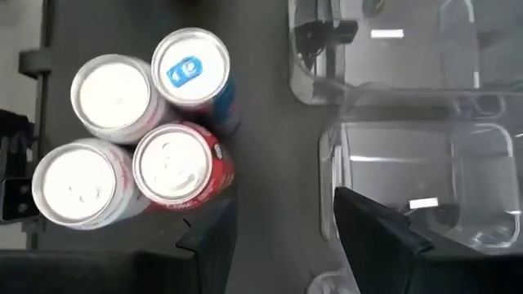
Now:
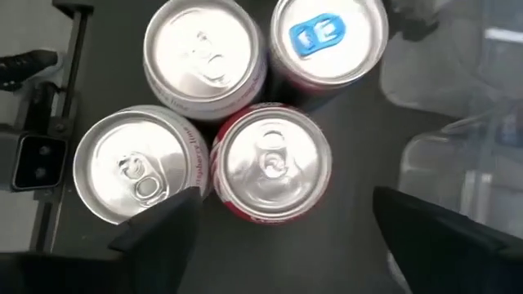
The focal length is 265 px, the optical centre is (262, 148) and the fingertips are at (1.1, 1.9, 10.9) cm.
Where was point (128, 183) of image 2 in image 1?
[74, 195]
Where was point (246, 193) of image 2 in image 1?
[159, 189]
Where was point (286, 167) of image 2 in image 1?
[181, 166]
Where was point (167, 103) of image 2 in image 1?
[96, 135]
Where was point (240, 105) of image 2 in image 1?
[149, 128]
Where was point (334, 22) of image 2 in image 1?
[193, 61]
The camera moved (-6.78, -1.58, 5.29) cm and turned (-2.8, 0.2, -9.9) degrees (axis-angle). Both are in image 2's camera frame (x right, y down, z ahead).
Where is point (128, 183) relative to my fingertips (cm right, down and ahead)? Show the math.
Match in image 1: (74, 195)
Lens distortion: small
With the camera's turn undone = (74, 195) rotated by (2.8, -0.2, 9.9) degrees = (69, 149)
Disparity in x = 69 - 128 = -59 px
Pixels from centre = 69 - 262 = -193 px
Depth = (focal length * move right - pixels from centre * move ahead) / disparity = (265 * (-6.78) - (-193) * 5.29) / (-59) = (-1796.7 - (-1020.97)) / (-59) = -775.73 / (-59) = 13.1 cm
Right of the camera = (x - centre x) * depth / focal length = (128 - 262) * 13.1 / 265 = -6.6 cm
Down from the camera = (y - centre y) * depth / focal length = (183 - 148) * 13.1 / 265 = 1.7 cm
From the fingertips = (right, down, depth) - fingertips = (-6.6, 1.7, 13.1) - (1.1, 1.9, 10.9) = (-7.7, -0.2, 2.2) cm
Between the fingers? no
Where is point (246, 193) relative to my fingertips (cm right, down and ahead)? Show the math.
Match in image 1: (159, 189)
Lens distortion: small
With the camera's turn undone = (159, 189) rotated by (2.8, -0.2, 9.9) degrees = (154, 158)
Disparity in x = 154 - 246 = -92 px
Pixels from centre = 154 - 262 = -108 px
Depth = (focal length * move right - pixels from centre * move ahead) / disparity = (265 * (-6.78) - (-108) * 5.29) / (-92) = (-1796.7 - (-571.32)) / (-92) = -1225.38 / (-92) = 13.3 cm
Right of the camera = (x - centre x) * depth / focal length = (246 - 262) * 13.3 / 265 = -0.8 cm
Down from the camera = (y - centre y) * depth / focal length = (193 - 148) * 13.3 / 265 = 2.3 cm
From the fingertips = (right, down, depth) - fingertips = (-0.8, 2.3, 13.3) - (1.1, 1.9, 10.9) = (-1.9, 0.4, 2.4) cm
Between the fingers? no
